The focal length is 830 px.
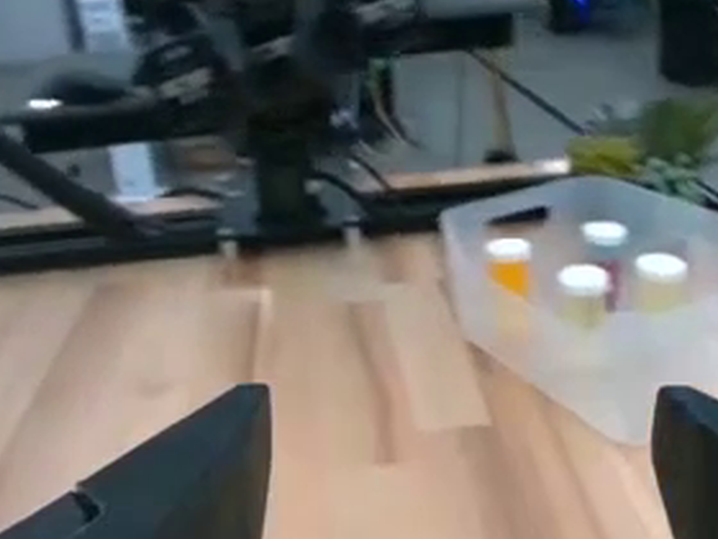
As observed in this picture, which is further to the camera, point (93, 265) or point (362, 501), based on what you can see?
point (93, 265)

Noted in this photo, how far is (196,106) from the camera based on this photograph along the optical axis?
555mm

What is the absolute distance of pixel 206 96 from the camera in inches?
21.58

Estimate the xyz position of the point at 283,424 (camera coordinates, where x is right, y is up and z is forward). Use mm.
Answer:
(-42, -88, 474)

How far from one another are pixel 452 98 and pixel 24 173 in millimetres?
2784

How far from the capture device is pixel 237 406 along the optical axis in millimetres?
98

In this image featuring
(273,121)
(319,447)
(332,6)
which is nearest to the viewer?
(319,447)

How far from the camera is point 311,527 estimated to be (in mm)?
393

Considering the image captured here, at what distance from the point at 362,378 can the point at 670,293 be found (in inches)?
7.45

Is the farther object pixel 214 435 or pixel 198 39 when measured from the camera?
pixel 198 39

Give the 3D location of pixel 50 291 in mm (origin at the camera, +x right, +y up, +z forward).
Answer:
(-251, -18, 686)

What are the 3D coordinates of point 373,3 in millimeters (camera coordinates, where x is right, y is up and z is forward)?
(9, 170, 531)

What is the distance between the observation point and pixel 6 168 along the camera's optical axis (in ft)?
2.340

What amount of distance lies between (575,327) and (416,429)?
0.104 m

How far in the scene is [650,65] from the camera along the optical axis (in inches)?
159.96

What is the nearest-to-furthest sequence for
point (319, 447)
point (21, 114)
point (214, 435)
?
point (214, 435), point (319, 447), point (21, 114)

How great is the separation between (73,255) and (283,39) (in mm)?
302

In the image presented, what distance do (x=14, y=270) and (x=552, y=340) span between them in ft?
1.597

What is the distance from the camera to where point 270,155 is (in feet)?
2.347

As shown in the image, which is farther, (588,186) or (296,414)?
(588,186)

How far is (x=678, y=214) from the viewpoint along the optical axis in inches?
20.50

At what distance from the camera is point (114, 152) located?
1.077 meters

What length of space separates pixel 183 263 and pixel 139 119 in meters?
0.418
